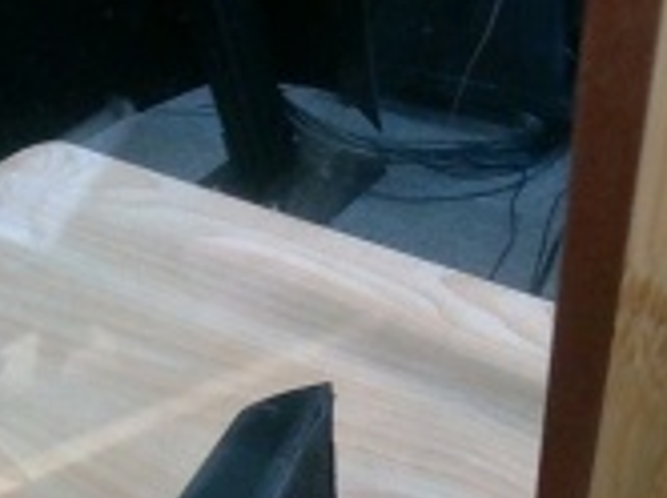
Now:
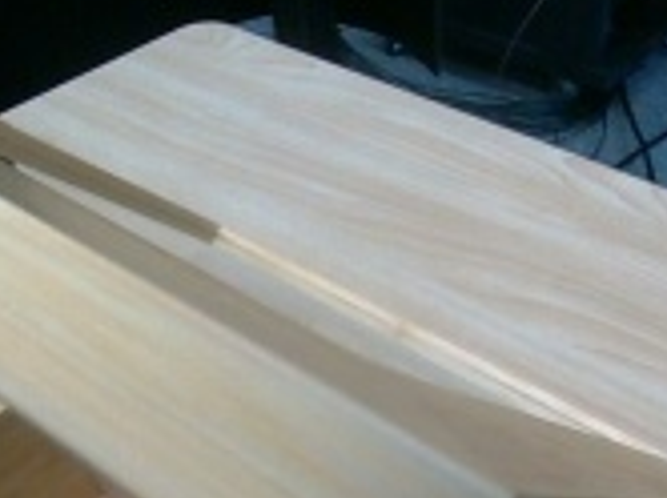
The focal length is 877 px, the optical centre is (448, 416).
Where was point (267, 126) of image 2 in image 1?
[90, 272]
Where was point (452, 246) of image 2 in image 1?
hidden
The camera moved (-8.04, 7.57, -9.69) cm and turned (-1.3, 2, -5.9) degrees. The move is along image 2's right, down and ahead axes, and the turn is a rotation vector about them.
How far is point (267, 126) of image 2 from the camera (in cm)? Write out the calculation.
Same point in image 1: (90, 272)
Lens distortion: small
With the camera's turn undone = (90, 272) rotated by (1.3, -2, 5.9) degrees = (70, 211)
Disparity in x = 70 - 267 = -197 px
Pixels from centre = 70 - 448 = -378 px
Depth = (focal length × move right - pixels from centre × move ahead) / disparity = (877 × (-8.04) - (-378) × (-9.69)) / (-197) = (-7051.08 - 3662.82) / (-197) = -10713.9 / (-197) = 54.4 cm
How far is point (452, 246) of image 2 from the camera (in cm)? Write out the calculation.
Same point in image 1: hidden, so can't triangulate
Estimated depth ≈ 46.2 cm
